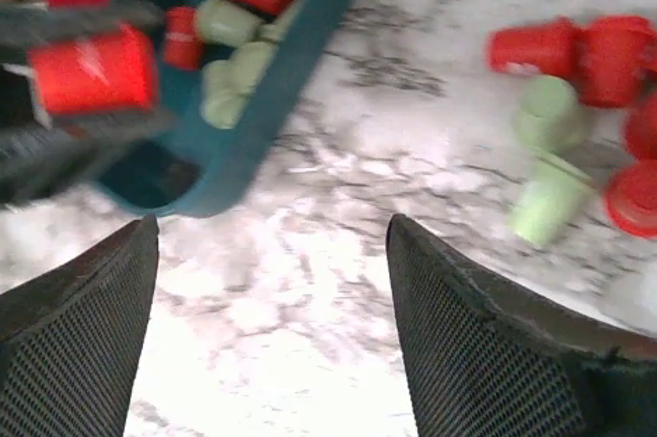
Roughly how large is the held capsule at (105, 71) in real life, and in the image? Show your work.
Physical span ~ 4.4 cm
Edges: (33, 79), (153, 66)
Span in the image = sqrt((153 - 33)**2 + (79 - 66)**2) = 121 px
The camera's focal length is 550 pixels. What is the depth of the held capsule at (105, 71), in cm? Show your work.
Depth = focal length * physical span / span in the image = 550 * 4.4 / 121 = 20.0 cm
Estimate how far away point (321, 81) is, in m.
0.383
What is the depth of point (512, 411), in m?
0.069
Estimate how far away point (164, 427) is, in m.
0.365
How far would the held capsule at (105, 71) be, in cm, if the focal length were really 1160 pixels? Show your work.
Depth = focal length * physical span / span in the image = 1160 * 4.4 / 121 = 42.2 cm
